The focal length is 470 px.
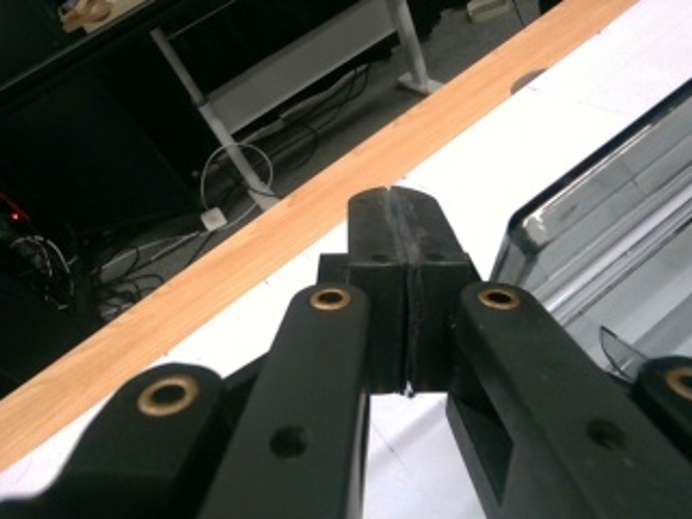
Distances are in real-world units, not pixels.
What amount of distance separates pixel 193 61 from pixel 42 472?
1360 mm

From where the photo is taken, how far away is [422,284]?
0.09m

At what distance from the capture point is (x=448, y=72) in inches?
69.67

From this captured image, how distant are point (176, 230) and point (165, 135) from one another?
0.40 m

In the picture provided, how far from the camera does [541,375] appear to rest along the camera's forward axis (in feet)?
0.20

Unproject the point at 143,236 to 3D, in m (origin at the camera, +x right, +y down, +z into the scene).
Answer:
(-0.765, -0.086, 1.807)

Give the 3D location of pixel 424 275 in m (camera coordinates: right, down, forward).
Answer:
(0.015, 0.003, 0.086)

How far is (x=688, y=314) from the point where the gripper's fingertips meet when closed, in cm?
16.4

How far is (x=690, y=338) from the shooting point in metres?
0.19

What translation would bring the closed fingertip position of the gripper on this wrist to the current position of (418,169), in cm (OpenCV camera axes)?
(4.3, -5.9, 22.6)

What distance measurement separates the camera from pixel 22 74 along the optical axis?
822 millimetres

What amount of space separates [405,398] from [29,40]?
1.37 metres

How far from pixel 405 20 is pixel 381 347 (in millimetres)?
1742

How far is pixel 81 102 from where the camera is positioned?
4.365ft

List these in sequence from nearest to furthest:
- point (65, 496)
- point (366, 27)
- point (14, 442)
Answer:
point (65, 496), point (14, 442), point (366, 27)

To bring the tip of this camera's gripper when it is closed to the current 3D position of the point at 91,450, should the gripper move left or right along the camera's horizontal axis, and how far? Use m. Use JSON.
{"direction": "left", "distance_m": 0.038}

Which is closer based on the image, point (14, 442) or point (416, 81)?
point (14, 442)

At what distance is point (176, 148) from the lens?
1.50 metres

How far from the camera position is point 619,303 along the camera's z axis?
0.583 ft

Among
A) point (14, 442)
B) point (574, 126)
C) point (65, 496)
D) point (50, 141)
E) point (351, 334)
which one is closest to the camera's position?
point (65, 496)

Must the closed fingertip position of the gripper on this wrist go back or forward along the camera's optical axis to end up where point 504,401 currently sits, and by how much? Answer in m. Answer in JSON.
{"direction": "back", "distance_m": 0.045}

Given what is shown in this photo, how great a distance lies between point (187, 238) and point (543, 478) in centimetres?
174.1

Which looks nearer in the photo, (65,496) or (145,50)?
(65,496)

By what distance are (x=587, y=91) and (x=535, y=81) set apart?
4.3 cm

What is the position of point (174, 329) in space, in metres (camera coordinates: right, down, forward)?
(-0.125, 0.051, 0.348)

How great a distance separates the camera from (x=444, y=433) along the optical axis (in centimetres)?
20.2

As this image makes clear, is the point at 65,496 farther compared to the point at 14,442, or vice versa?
the point at 14,442
